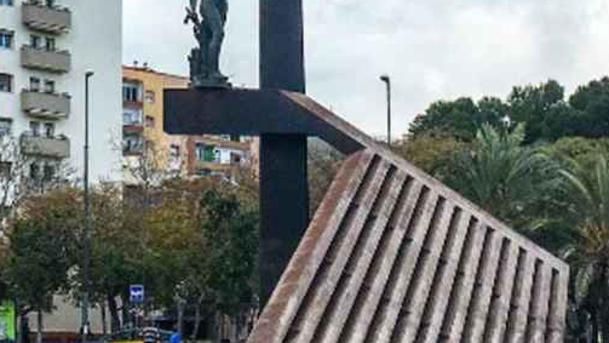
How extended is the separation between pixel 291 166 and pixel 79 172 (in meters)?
48.6

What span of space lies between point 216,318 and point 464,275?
47.8 m

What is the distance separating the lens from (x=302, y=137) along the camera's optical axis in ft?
85.5

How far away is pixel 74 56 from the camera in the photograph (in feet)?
248

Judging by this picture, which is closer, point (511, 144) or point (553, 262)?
point (553, 262)

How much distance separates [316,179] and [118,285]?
8907 mm

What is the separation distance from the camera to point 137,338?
175 feet

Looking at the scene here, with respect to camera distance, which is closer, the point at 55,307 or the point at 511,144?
the point at 511,144

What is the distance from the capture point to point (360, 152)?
25098mm

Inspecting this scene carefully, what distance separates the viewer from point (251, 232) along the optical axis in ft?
188

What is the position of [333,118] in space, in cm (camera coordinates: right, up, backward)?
(46, 84, -2598)

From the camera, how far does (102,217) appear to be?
6062 centimetres

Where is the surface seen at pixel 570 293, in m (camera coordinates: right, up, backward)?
(7.65, -3.51, -47.48)

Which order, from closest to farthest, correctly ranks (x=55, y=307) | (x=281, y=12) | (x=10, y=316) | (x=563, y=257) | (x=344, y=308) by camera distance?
(x=344, y=308) → (x=281, y=12) → (x=563, y=257) → (x=10, y=316) → (x=55, y=307)

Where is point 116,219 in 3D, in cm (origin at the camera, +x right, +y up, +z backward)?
(-703, -181, -6132)

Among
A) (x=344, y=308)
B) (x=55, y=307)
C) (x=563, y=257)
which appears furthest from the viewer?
(x=55, y=307)

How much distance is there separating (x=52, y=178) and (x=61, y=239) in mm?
8469

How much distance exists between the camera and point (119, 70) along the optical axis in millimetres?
77551

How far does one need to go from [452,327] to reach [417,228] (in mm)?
1732

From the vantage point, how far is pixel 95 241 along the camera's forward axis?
193 ft

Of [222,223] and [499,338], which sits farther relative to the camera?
[222,223]

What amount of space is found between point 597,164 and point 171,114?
22.2 meters

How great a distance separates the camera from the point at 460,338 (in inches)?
931
